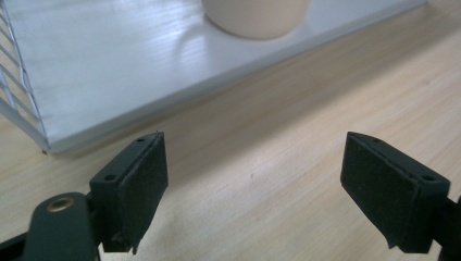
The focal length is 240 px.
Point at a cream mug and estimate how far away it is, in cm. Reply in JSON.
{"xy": [263, 19], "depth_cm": 16.3}
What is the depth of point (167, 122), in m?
0.15
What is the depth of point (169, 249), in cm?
11.1
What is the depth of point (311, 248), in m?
0.12
